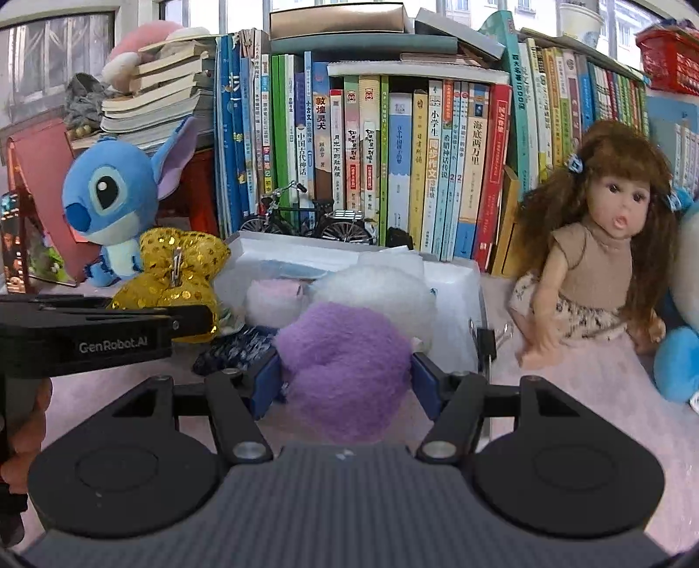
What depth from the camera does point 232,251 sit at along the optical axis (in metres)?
0.395

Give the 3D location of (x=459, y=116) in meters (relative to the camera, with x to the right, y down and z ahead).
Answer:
(0.129, -0.185, 0.324)

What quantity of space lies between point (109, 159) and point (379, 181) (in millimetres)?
320

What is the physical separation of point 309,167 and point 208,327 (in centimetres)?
26.2

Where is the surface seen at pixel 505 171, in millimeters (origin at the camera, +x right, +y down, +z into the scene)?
(187, -126, 334)

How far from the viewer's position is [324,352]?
0.400ft

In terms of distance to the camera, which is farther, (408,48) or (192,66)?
(192,66)

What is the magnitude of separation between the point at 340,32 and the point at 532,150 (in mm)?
272

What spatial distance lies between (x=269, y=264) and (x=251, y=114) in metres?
0.186

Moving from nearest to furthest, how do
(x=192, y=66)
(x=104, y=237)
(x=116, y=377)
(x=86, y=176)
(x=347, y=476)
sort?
(x=347, y=476) < (x=116, y=377) < (x=86, y=176) < (x=104, y=237) < (x=192, y=66)

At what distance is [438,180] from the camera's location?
1.223 feet

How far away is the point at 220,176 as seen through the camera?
1.283 ft

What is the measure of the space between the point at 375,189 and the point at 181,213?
0.270 m

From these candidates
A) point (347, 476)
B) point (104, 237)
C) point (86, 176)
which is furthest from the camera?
point (104, 237)

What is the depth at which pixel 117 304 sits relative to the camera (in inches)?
6.83

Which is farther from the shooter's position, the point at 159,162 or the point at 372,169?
the point at 372,169

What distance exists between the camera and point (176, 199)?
0.400 meters

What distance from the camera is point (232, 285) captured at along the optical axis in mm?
353

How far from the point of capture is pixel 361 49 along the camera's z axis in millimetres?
298

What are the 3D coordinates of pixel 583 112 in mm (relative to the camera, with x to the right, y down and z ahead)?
(298, -209, 288)

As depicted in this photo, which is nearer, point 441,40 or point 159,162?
point 441,40

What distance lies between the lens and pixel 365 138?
1.177 ft

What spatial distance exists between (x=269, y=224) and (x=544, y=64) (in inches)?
16.01
